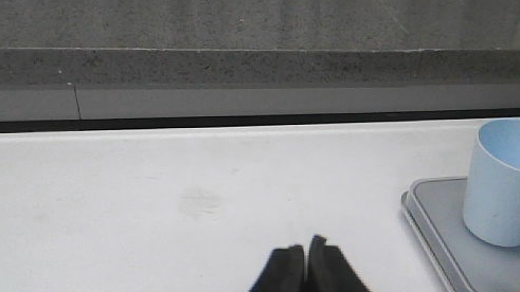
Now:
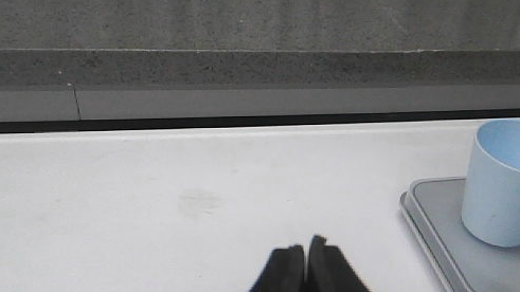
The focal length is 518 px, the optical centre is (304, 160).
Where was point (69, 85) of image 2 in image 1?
[69, 84]
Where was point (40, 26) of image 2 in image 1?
[40, 26]
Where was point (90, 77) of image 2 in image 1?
[90, 76]
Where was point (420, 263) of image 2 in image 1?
[421, 263]
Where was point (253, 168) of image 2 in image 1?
[254, 168]
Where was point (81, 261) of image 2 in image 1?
[81, 261]
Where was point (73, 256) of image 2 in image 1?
[73, 256]
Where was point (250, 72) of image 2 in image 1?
[251, 71]
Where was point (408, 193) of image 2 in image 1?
[409, 192]
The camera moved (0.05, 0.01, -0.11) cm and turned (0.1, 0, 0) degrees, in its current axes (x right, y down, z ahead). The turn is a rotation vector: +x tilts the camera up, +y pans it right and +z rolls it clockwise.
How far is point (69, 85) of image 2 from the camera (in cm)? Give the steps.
Same point in image 1: (69, 84)
Lens distortion: small
With the camera's turn undone = (69, 84) rotated by (-0.1, 0, 0) degrees = (69, 85)
Disparity in x = 69 - 69 = 0 px, too small to triangulate
Depth by eye: about 53.8 cm
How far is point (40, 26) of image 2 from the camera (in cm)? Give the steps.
Same point in image 1: (40, 26)
Lens distortion: small
With the camera's turn undone = (40, 26) rotated by (-0.1, 0, 0) degrees = (40, 27)
Disparity in y = 27 - 26 = 1 px, too small to triangulate
Depth by eye: about 55.0 cm
